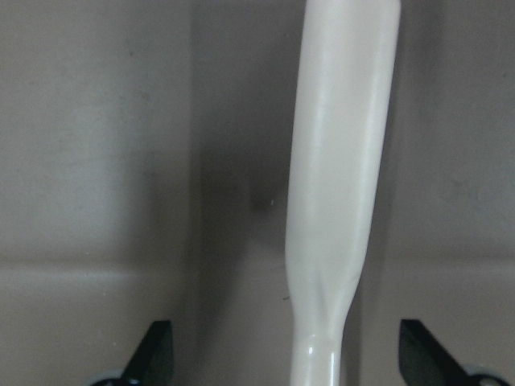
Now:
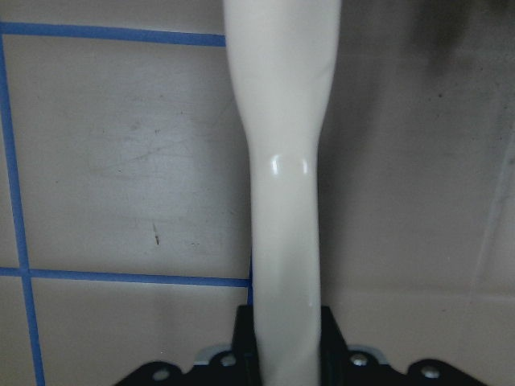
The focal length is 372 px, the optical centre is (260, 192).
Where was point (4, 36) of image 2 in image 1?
out of view
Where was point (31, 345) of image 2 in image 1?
out of view
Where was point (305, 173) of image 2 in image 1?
moved
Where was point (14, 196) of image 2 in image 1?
out of view
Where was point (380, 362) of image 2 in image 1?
on the gripper
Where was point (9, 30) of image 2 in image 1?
out of view
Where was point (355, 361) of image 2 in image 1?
on the gripper
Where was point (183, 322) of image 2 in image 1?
out of view
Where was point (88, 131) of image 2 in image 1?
out of view
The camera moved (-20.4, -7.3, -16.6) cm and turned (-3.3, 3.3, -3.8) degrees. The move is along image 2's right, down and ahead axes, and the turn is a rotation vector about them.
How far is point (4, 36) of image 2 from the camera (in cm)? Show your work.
In image 1: out of view, so can't triangulate
Depth ≈ 32.6 cm
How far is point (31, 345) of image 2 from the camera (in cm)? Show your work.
In image 1: out of view, so can't triangulate
Depth ≈ 41.7 cm
